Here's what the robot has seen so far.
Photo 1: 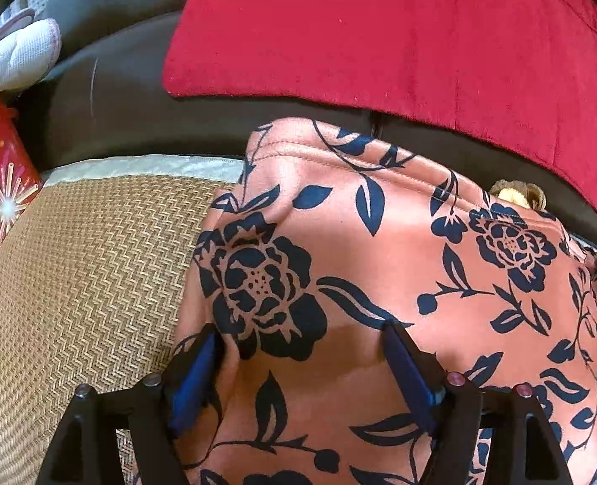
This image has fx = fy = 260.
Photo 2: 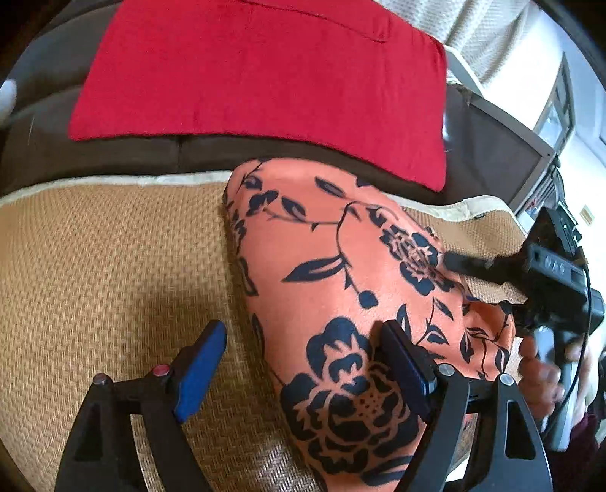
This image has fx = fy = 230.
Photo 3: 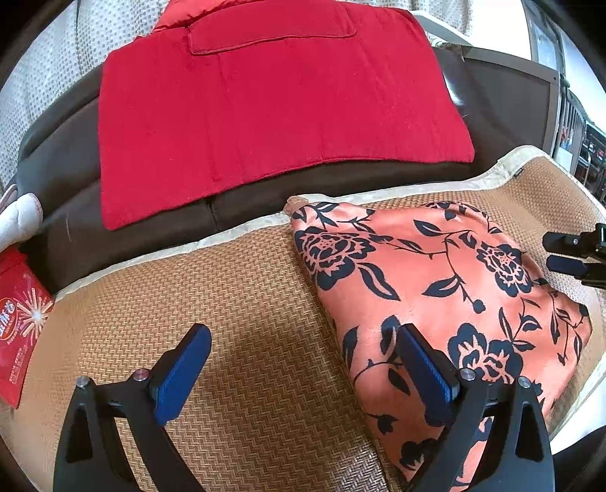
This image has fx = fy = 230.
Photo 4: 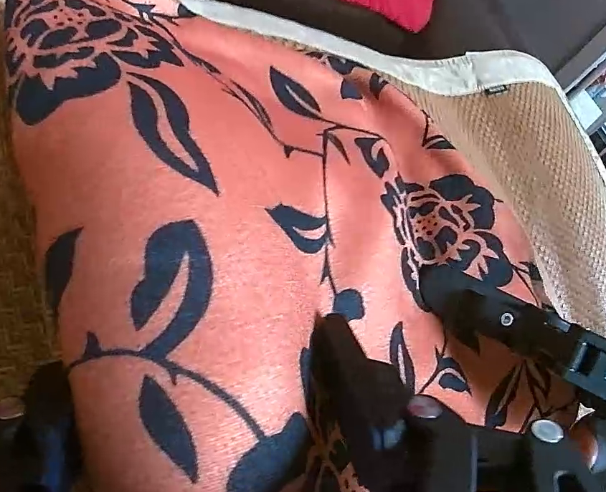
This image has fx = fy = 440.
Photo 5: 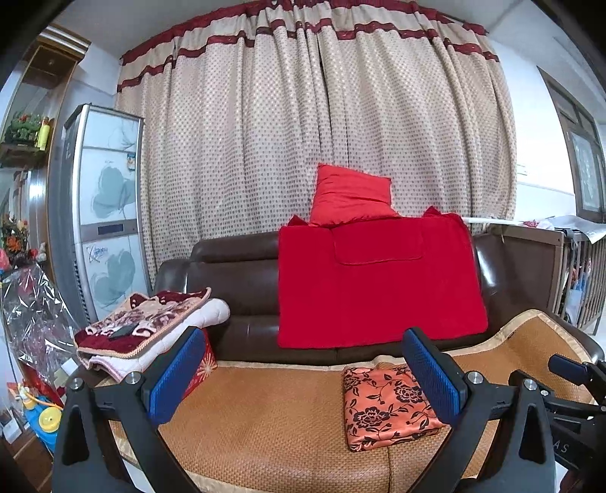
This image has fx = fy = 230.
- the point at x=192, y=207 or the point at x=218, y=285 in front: The point at x=218, y=285.
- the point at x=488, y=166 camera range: 92.4 centimetres.
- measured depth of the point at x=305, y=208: 116.8 centimetres.
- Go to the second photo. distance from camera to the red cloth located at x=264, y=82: 32.4 centimetres.
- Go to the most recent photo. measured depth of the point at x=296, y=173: 112.4 centimetres.
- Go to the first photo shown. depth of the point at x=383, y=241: 14.4 centimetres.
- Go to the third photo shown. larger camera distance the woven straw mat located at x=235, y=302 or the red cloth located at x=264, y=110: The red cloth.
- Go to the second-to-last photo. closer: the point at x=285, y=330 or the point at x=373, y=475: The point at x=373, y=475.
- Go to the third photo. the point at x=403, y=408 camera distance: 10.3 centimetres.
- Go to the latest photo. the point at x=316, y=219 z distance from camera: 103.1 centimetres.
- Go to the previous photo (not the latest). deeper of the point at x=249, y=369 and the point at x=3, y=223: The point at x=3, y=223.
